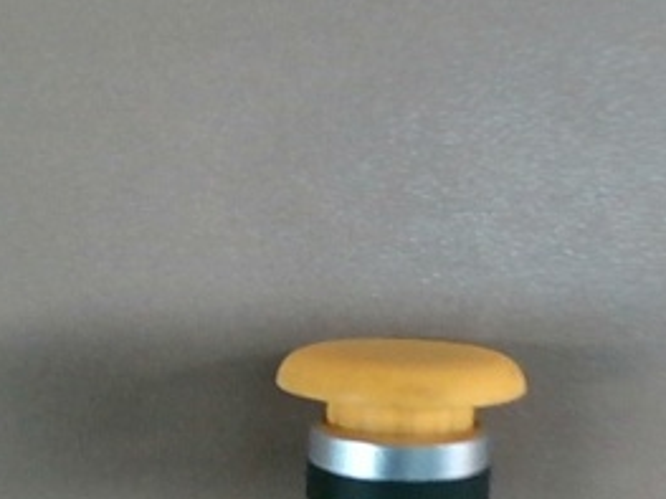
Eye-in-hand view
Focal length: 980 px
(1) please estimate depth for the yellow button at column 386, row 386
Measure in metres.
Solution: approx. 0.153 metres
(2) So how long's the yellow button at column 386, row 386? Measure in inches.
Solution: approx. 1.6 inches
